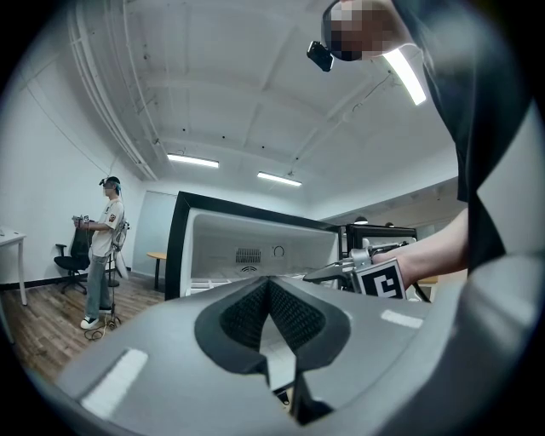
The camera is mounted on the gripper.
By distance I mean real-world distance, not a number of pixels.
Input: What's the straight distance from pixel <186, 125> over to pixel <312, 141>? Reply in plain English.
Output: Taking depth into account, pixel <186, 125> and pixel <312, 141> are 3.43 m apart.
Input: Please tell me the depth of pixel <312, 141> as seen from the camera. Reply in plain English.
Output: From the viewpoint of this photo, pixel <312, 141> is 3.16 m away.
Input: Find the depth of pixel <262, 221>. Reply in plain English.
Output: The depth of pixel <262, 221> is 0.23 m.
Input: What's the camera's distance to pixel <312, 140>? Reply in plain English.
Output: From where the picture was taken, pixel <312, 140> is about 3.11 m away.
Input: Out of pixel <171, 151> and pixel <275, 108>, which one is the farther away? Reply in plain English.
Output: Ranking pixel <171, 151> and pixel <275, 108> by depth, the farther comes out as pixel <171, 151>.
